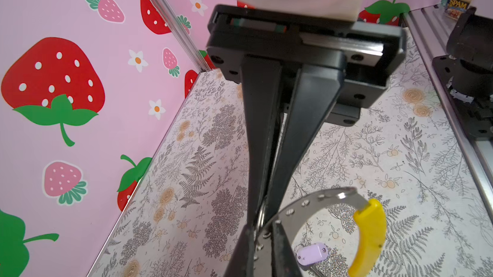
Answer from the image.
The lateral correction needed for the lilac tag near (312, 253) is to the right.
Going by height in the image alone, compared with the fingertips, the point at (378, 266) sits lower.
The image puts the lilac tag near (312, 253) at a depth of 31.4 centimetres.
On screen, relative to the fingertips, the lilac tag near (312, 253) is lower.
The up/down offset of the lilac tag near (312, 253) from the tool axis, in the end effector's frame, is 22.9 centimetres down.
